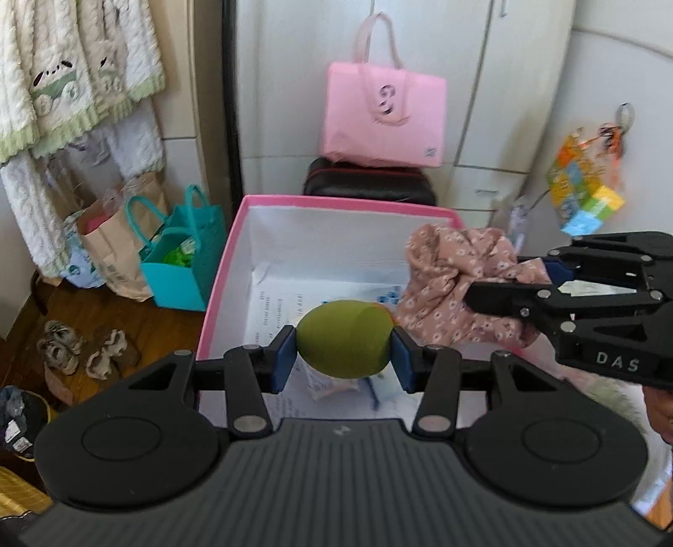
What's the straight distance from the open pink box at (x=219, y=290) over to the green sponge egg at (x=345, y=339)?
From the open pink box at (x=219, y=290) to the green sponge egg at (x=345, y=339) it is 11 centimetres.
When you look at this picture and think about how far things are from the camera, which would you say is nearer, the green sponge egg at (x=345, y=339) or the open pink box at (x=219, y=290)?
Checking the green sponge egg at (x=345, y=339) against the open pink box at (x=219, y=290), the one with less depth is the green sponge egg.
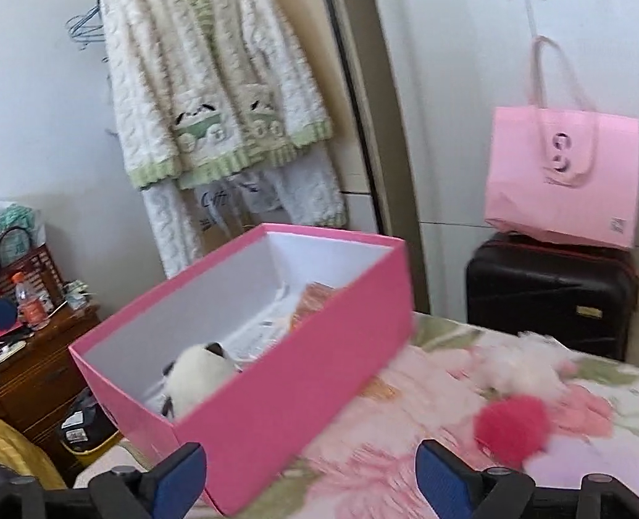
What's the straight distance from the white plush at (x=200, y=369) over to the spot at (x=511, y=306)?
From the white plush at (x=200, y=369) to the spot at (x=511, y=306) it is 69 centimetres.
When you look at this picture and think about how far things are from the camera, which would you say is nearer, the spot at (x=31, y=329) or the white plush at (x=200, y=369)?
Checking the spot at (x=31, y=329) against the white plush at (x=200, y=369), the one with less depth is the white plush at (x=200, y=369).
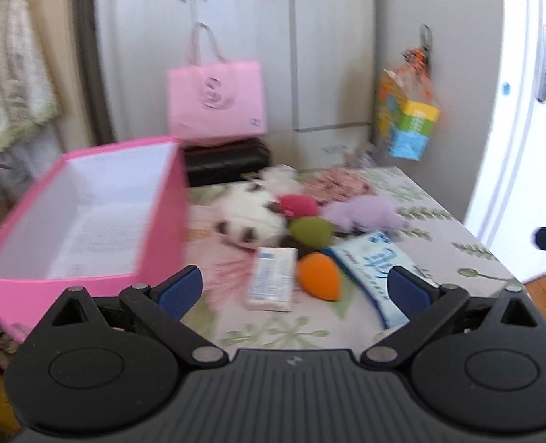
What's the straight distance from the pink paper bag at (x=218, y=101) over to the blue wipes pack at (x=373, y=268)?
From the pink paper bag at (x=218, y=101) to the blue wipes pack at (x=373, y=268) it is 78 centimetres.
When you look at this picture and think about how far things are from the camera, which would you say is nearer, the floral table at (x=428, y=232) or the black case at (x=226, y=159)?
Checking the floral table at (x=428, y=232) against the black case at (x=226, y=159), the one with less depth is the floral table.
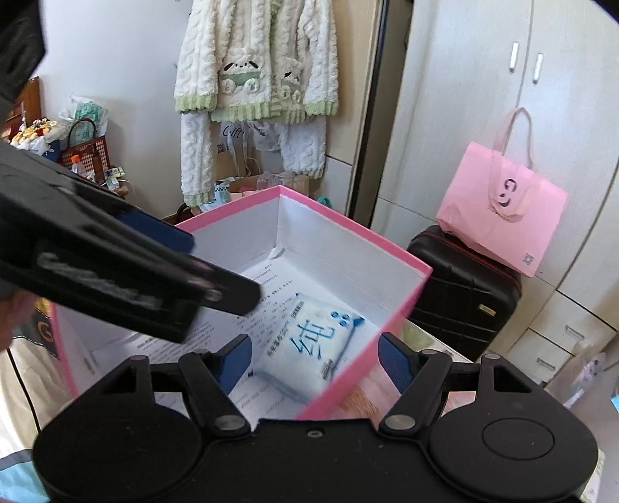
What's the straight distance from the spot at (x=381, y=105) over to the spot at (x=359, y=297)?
From the spot at (x=381, y=105) to the spot at (x=359, y=297) it is 94 centimetres.
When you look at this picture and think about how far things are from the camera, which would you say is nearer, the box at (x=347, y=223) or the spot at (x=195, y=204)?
Checking the box at (x=347, y=223) against the spot at (x=195, y=204), the one with less depth is the box at (x=347, y=223).
